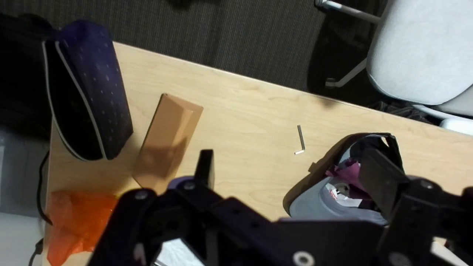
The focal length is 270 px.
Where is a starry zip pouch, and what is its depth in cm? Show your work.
Pixel: (84, 81)
Opposite edges: (70, 23), (101, 158)
Size in pixels = √((101 − 70)² + (158 − 23)²) = 139 px
Actual size ≈ 17.9 cm
Depth = focal length × actual size ÷ size in pixels = 270 × 17.9 ÷ 139 = 34.8 cm
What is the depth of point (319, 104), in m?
0.52
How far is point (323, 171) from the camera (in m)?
0.54
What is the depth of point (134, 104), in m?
0.46
